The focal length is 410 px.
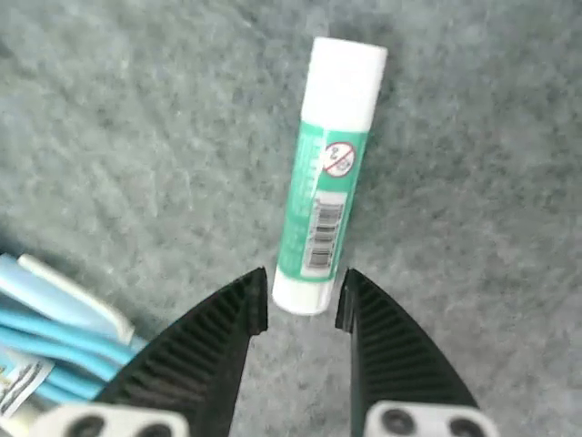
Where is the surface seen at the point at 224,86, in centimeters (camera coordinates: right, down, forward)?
(-2.4, -4.2, 12.9)

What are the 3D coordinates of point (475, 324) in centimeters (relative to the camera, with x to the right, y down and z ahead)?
(6.8, 4.1, 16.0)

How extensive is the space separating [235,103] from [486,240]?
99mm

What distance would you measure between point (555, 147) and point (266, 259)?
104 mm

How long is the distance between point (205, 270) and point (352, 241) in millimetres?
56

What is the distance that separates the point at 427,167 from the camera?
0.138 m

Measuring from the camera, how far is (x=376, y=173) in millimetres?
139

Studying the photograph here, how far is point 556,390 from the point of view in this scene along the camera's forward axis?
17.1 centimetres

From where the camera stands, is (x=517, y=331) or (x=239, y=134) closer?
(x=239, y=134)

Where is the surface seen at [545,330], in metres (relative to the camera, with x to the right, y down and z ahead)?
(0.096, 0.044, 0.160)

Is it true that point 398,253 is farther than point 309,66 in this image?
Yes

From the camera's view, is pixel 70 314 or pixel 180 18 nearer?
pixel 180 18

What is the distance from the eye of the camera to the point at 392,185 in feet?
0.460

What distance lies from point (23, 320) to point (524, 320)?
0.627 ft

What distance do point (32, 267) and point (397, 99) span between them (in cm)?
13.9

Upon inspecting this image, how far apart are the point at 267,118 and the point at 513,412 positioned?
0.160 m

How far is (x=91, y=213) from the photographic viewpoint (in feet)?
0.473

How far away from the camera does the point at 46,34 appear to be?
12.4 cm

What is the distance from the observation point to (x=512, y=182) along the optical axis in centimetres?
13.9

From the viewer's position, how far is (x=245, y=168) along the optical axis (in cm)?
13.9

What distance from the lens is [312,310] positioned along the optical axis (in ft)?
0.459
